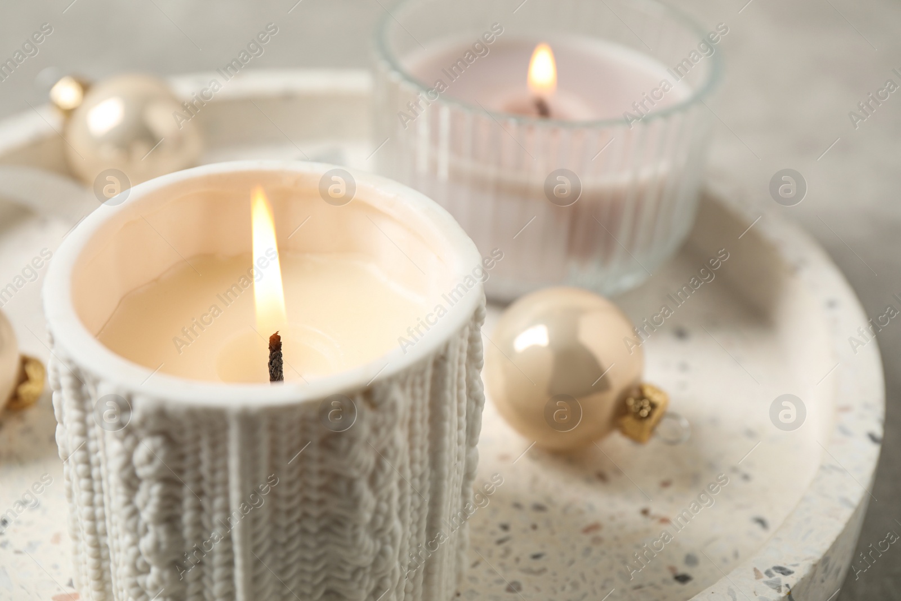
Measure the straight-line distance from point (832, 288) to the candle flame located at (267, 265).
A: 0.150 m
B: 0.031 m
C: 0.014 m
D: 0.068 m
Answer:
A
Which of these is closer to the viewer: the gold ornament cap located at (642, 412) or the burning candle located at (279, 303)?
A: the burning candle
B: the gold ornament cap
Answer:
A
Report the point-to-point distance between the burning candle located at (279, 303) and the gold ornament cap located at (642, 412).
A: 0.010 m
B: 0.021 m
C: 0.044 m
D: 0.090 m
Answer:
D
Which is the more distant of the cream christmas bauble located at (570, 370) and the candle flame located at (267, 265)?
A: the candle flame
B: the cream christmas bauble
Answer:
B
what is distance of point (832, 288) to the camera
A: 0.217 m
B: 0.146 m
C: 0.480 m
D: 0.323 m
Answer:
D
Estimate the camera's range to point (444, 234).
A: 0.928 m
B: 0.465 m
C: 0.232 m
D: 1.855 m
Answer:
C
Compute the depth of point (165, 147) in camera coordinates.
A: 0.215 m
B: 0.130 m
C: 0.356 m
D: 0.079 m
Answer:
C
